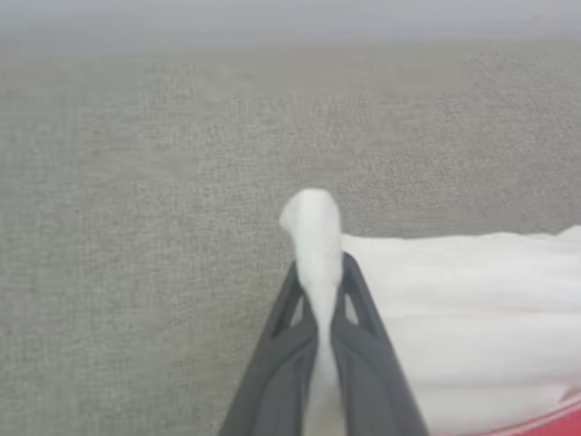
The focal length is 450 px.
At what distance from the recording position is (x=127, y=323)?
21.8 cm

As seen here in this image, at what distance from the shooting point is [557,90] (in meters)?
0.34

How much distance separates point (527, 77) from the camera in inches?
13.71

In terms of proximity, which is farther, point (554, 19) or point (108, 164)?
point (554, 19)

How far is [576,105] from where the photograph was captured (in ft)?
1.09

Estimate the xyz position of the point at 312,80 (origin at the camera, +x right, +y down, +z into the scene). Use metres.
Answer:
(0.016, -0.098, 0.321)

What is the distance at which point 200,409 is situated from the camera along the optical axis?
0.657 feet

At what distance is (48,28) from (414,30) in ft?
1.17

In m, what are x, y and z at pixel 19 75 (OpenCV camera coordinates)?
(-0.169, -0.089, 0.302)

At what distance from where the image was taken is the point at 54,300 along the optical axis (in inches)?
8.73

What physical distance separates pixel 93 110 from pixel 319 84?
146mm

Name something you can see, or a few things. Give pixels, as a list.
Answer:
- white sleeve [519, 312]

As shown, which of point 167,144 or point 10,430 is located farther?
point 167,144

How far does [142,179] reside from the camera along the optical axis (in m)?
0.26

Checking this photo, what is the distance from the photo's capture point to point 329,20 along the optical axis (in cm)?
45.9

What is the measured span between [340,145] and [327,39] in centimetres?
23.5

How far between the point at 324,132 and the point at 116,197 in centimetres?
12.9

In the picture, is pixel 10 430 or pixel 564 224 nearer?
pixel 10 430
